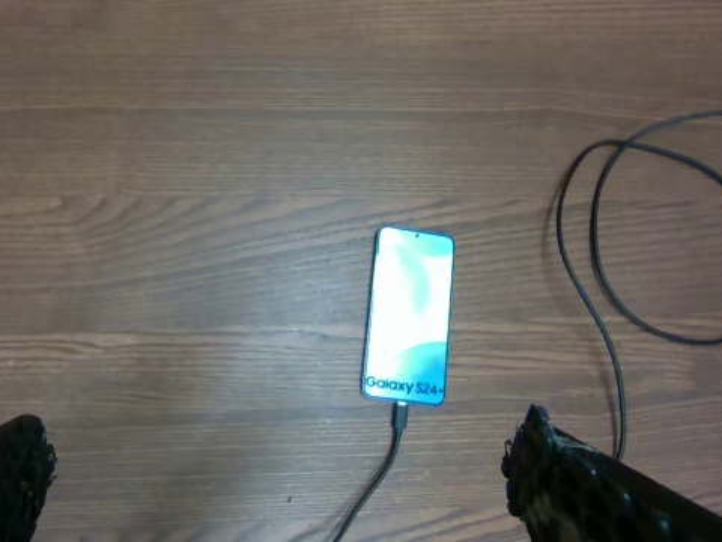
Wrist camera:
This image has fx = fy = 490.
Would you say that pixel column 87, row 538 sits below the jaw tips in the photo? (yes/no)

yes

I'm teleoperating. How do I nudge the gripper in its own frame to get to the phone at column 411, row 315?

right by 11.2 cm; down by 16.0 cm; forward by 31.2 cm

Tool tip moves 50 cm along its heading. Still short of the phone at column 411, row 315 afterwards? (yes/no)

no

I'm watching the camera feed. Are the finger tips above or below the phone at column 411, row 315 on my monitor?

below

